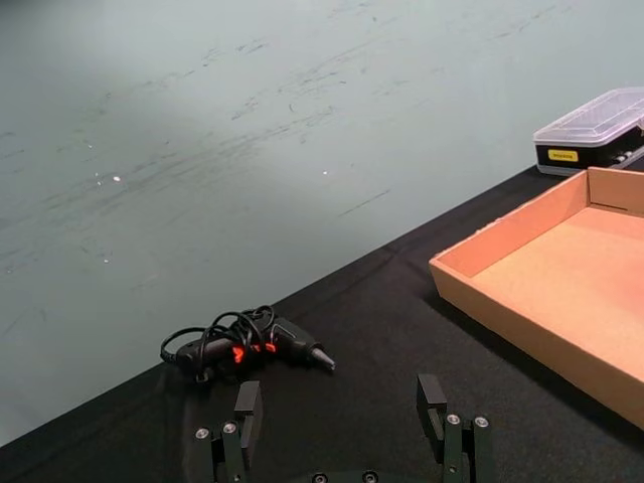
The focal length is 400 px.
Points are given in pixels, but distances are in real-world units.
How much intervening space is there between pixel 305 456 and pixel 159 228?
0.500m

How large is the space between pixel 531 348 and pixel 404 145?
21.48 inches

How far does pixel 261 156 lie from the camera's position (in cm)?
67.9

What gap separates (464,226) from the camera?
1.499ft

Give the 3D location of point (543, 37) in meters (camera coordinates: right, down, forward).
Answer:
(0.435, -0.390, 0.774)

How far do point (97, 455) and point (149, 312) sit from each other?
1.230 ft

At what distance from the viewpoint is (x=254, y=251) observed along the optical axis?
0.725m

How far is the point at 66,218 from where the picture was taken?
61.7 cm

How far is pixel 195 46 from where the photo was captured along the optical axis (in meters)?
0.601

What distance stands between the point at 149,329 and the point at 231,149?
0.354m

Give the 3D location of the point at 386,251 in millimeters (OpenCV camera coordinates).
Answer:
(75, 18, 469)

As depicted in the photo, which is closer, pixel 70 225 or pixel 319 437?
pixel 319 437

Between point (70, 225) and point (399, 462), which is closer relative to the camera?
point (399, 462)

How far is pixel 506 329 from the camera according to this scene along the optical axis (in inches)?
11.26

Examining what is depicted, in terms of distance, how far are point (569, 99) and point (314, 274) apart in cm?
65.6

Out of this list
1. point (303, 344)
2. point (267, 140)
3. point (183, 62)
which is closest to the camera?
point (303, 344)

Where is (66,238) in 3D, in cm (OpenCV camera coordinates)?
(-40.8, 0.6, 62.5)

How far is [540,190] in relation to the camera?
468 mm

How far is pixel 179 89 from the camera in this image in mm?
611

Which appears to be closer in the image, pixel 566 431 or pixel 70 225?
pixel 566 431

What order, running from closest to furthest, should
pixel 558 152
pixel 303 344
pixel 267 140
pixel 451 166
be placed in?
pixel 303 344
pixel 558 152
pixel 267 140
pixel 451 166

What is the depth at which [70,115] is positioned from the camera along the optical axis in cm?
57.9

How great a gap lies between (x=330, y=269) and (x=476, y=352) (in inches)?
19.64
